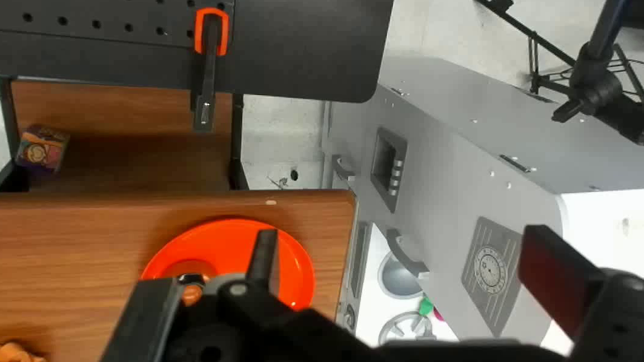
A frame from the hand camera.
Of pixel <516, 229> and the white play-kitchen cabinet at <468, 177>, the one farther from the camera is the white play-kitchen cabinet at <468, 177>.
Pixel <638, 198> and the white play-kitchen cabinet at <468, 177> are 175 millimetres apart.
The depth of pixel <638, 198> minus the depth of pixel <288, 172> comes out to -783 millimetres.
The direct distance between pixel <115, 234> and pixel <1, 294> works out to 118 millimetres.
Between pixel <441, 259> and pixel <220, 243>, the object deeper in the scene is pixel <441, 259>.
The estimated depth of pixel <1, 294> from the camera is 410 millimetres.
